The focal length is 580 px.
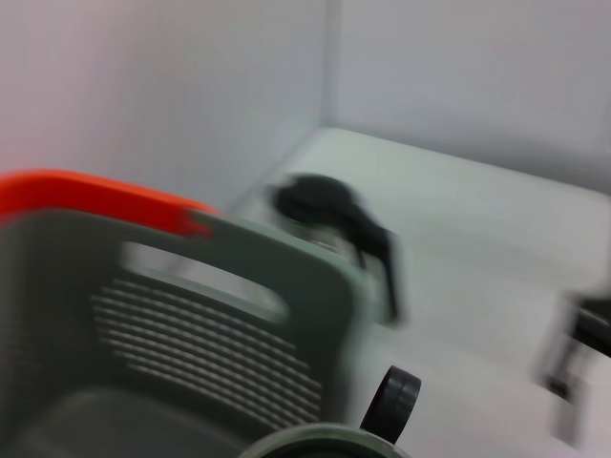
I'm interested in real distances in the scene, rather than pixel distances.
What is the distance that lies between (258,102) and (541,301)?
39.0 centimetres

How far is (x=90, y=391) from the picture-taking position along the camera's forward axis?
469 millimetres

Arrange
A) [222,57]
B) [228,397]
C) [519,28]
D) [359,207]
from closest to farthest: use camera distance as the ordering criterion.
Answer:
[228,397] < [359,207] < [222,57] < [519,28]

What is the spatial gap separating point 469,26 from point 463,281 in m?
0.35

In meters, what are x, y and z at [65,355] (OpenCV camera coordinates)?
(-0.177, 0.093, 0.446)

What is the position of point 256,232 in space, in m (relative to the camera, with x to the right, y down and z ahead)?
(-0.024, 0.000, 0.334)

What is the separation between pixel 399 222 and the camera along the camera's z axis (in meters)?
0.71

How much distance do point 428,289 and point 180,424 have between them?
0.950ft

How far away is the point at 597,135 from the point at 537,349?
0.38 meters

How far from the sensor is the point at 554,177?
2.735ft

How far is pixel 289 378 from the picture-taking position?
383 millimetres

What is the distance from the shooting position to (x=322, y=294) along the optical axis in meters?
0.33

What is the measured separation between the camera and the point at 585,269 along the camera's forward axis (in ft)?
2.15

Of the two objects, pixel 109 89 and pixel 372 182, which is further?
pixel 372 182

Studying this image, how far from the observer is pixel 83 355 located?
0.45m

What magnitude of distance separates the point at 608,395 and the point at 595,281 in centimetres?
16.6

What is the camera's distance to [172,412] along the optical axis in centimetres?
45.5

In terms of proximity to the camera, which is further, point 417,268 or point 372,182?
point 372,182

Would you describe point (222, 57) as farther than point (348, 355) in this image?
Yes

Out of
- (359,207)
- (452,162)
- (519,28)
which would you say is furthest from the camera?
(452,162)

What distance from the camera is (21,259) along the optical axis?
388 millimetres

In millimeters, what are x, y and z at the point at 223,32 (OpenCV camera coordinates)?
(-77, -205, 597)

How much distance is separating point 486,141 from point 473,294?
31.5 centimetres
